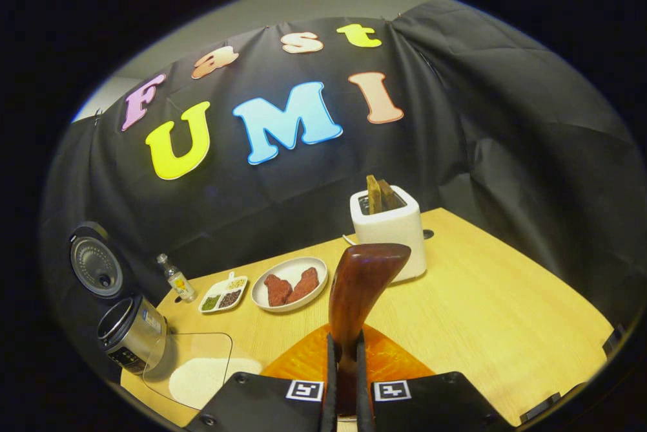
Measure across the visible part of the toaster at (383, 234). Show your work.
Physical span ≈ 11.0 cm
Opposite edges: (358, 241), (422, 226)
Span in pixels = √((422 − 358)² + (241 − 226)²) = 66 px
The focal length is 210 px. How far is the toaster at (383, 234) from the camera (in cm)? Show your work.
Depth = focal length × physical span ÷ span in pixels = 210 × 11.0 ÷ 66 = 35.0 cm
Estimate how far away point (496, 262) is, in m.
0.336
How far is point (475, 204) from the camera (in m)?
0.777
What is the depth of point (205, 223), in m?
0.713
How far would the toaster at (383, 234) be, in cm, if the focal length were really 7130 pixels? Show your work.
Depth = focal length × physical span ÷ span in pixels = 7130 × 11.0 ÷ 66 = 1188.3 cm
